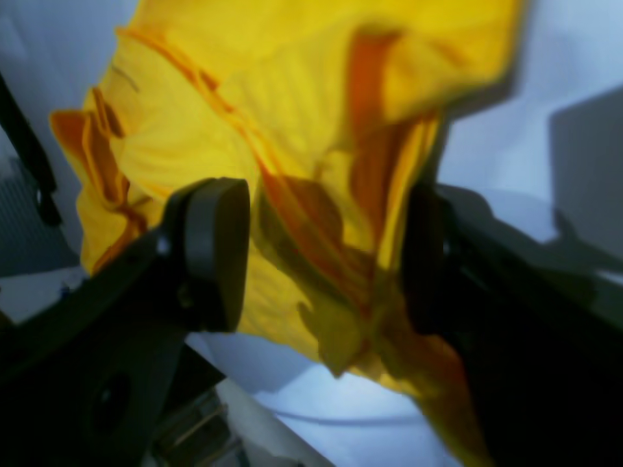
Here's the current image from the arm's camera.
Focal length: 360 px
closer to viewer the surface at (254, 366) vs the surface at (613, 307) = the surface at (613, 307)
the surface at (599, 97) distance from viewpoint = 8 cm
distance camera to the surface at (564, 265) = 10 cm
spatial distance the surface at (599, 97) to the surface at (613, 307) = 6 cm
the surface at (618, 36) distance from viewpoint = 8 cm
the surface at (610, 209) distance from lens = 9 cm
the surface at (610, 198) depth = 9 cm
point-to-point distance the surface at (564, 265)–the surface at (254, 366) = 24 cm
